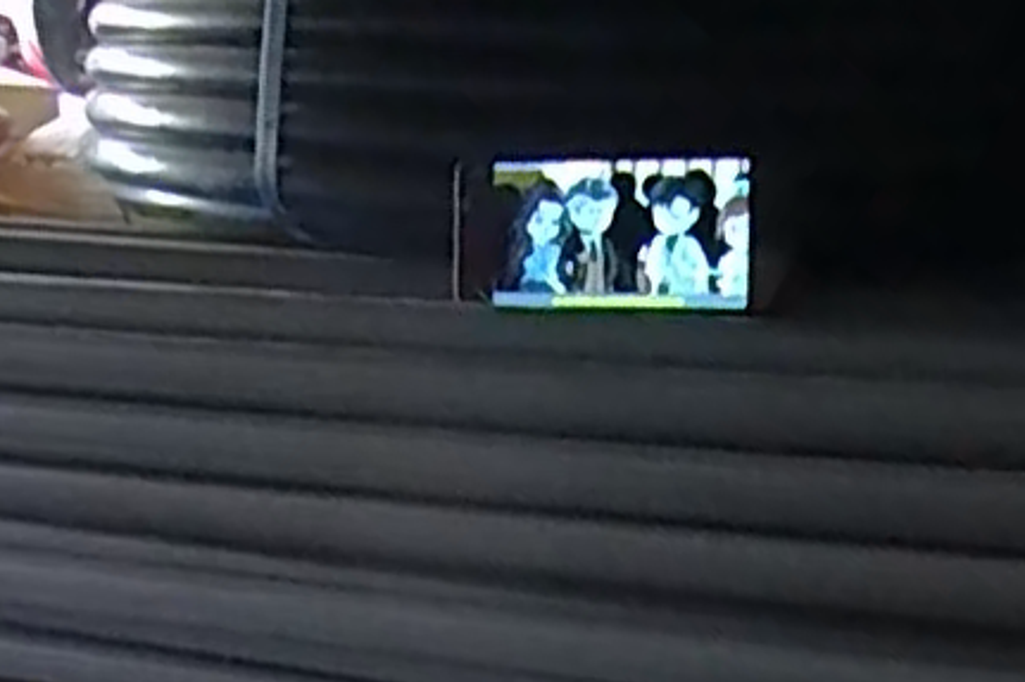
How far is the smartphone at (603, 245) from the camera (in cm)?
65.1
